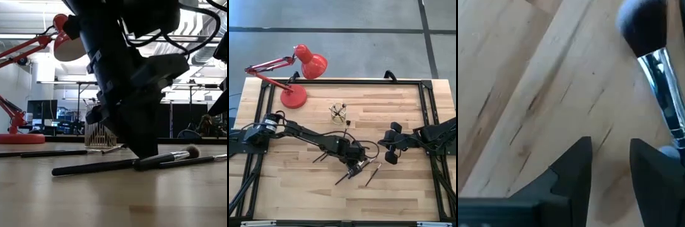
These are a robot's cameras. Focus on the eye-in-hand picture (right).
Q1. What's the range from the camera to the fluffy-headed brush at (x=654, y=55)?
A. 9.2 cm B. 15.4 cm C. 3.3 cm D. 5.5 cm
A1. A. 9.2 cm

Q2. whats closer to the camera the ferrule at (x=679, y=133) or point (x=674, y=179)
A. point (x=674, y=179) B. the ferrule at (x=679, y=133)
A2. A. point (x=674, y=179)

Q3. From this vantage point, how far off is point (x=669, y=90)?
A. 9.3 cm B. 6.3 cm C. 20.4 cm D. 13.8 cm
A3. A. 9.3 cm

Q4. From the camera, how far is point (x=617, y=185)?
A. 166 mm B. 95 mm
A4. B. 95 mm

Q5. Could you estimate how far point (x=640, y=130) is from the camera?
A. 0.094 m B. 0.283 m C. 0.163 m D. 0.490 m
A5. A. 0.094 m

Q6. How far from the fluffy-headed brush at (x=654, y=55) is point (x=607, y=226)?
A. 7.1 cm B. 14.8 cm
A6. A. 7.1 cm

